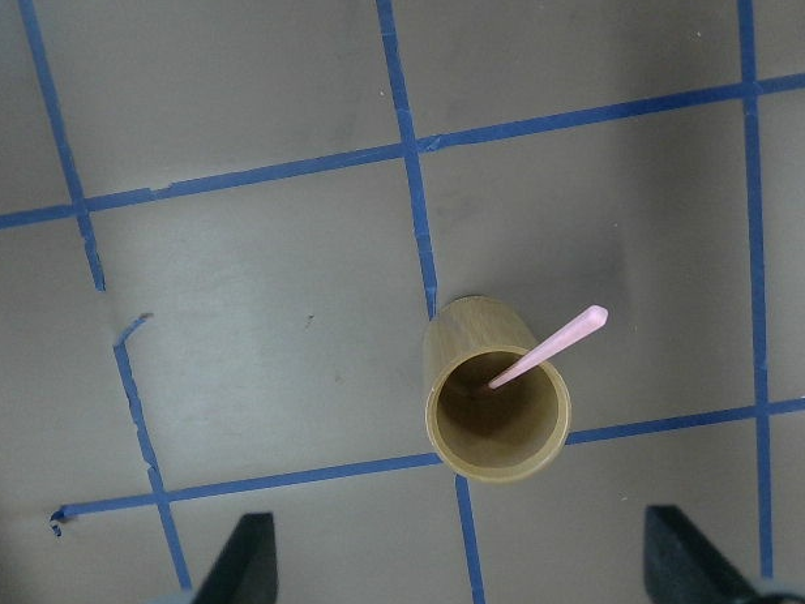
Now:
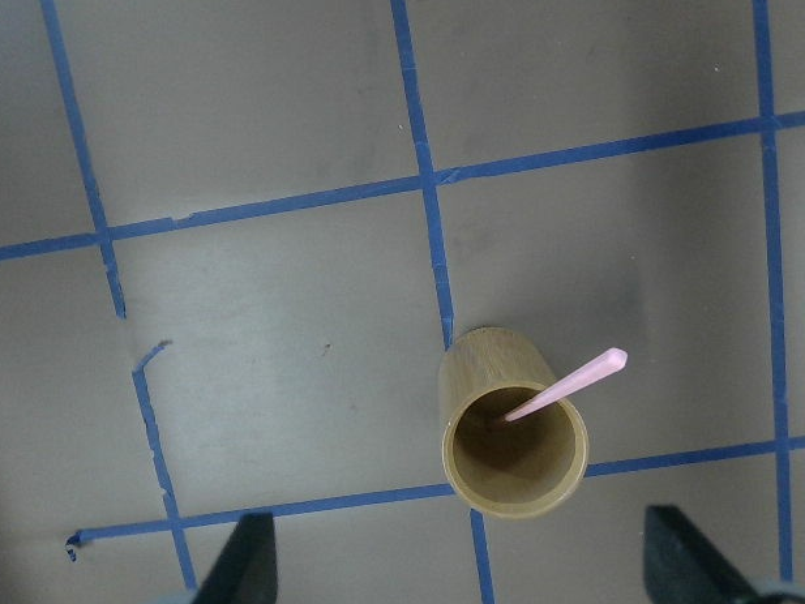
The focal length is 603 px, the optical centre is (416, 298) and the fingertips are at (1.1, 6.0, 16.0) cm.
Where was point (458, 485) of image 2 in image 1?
[442, 451]
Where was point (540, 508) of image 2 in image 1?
[524, 471]
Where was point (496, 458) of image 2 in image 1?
[480, 425]
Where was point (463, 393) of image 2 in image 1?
[447, 359]
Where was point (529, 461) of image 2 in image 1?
[512, 427]
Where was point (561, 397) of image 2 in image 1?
[543, 359]
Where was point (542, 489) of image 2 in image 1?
[525, 454]
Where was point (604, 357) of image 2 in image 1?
[585, 315]
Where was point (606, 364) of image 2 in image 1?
[586, 322]
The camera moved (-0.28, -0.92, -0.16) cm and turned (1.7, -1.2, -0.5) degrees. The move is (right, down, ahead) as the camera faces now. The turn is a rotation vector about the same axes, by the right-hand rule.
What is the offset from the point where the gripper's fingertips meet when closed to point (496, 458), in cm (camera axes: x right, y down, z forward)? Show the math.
Match in image 1: (480, 425)
Lens distortion: small
Without the rotation = (480, 425) rotated by (-1.7, 1.2, 0.5) degrees = (492, 445)
Disparity in y = 445 - 458 = -13 px
Pixels from centre = 445 - 298 = 147 px
Depth = (focal length * move down - pixels from centre * move ahead) / disparity = (603 * (-0.92) - 147 * (-0.16)) / (-13) = (-554.76 - (-23.52)) / (-13) = -531.24 / (-13) = 40.9 cm
Right of the camera = (x - centre x) * depth / focal length = (496 - 416) * 40.9 / 603 = 5.4 cm
Down from the camera = (y - centre y) * depth / focal length = (458 - 298) * 40.9 / 603 = 10.9 cm
Offset = (right, down, depth) - fingertips = (5.4, 10.9, 40.9) - (1.1, 6.0, 16.0) = (4.3, 4.9, 24.9) cm
Would closing now pinch that exact spot? no
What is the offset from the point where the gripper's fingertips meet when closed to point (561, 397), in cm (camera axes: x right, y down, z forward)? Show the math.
Match in image 1: (543, 359)
Lens distortion: small
Without the rotation = (543, 359) rotated by (-1.7, 1.2, 0.5) degrees = (556, 379)
Disparity in y = 379 - 397 = -18 px
Pixels from centre = 379 - 298 = 81 px
Depth = (focal length * move down - pixels from centre * move ahead) / disparity = (603 * (-0.92) - 81 * (-0.16)) / (-18) = (-554.76 - (-12.96)) / (-18) = -541.8 / (-18) = 30.1 cm
Right of the camera = (x - centre x) * depth / focal length = (561 - 416) * 30.1 / 603 = 7.2 cm
Down from the camera = (y - centre y) * depth / focal length = (397 - 298) * 30.1 / 603 = 4.9 cm
Offset = (right, down, depth) - fingertips = (7.2, 4.9, 30.1) - (1.1, 6.0, 16.0) = (6.1, -1.1, 14.1) cm
Would closing now pinch that exact spot? no
